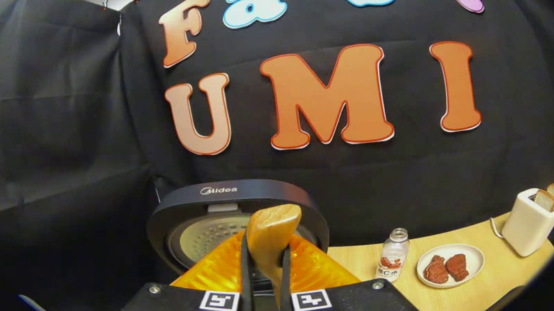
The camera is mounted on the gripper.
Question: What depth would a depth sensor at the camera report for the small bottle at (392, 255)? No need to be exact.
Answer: roughly 393 millimetres

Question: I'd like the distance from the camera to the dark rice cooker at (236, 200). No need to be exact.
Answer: roughly 204 millimetres

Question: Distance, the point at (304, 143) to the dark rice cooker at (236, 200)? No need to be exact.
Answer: roughly 475 millimetres

